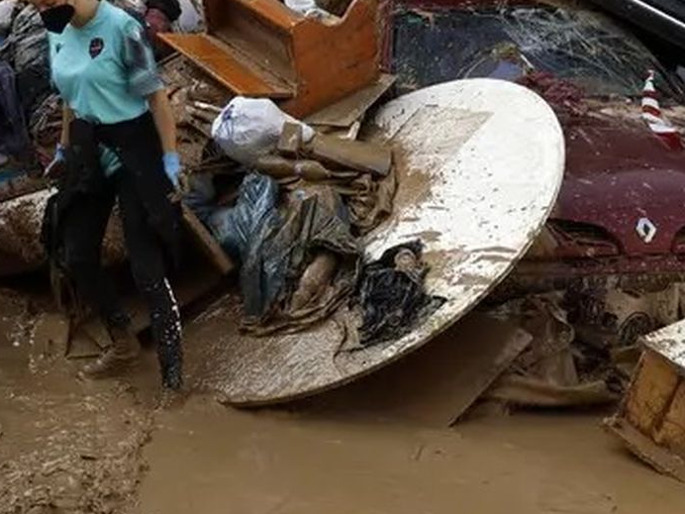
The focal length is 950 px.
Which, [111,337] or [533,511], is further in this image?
[111,337]

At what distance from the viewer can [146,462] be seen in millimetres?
3322

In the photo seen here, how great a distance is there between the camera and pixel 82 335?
4.19 meters

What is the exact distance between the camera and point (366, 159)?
4322mm

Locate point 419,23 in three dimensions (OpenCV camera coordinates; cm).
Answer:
(41, -128, 526)

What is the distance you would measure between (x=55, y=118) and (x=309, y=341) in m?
1.92

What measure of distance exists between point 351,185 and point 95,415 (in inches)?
59.6

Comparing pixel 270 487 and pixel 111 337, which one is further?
pixel 111 337

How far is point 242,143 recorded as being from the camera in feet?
13.7

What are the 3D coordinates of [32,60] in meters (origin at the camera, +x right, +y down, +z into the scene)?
(-1.68, -1.06, 4.95)

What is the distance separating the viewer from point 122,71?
3493 millimetres

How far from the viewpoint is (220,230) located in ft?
13.9

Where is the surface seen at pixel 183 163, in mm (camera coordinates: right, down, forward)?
(-740, -433, 4362)

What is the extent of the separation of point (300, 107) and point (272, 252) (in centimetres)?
90

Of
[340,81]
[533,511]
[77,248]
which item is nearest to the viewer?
[533,511]

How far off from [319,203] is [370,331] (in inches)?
27.0

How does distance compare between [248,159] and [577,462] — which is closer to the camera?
[577,462]

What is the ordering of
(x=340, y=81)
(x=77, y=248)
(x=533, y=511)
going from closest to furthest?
(x=533, y=511) < (x=77, y=248) < (x=340, y=81)

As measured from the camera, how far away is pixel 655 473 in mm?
3418

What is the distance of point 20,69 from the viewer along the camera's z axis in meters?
4.94

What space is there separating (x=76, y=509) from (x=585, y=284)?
2.24 meters

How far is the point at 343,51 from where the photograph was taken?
15.2 ft

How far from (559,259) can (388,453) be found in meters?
1.17
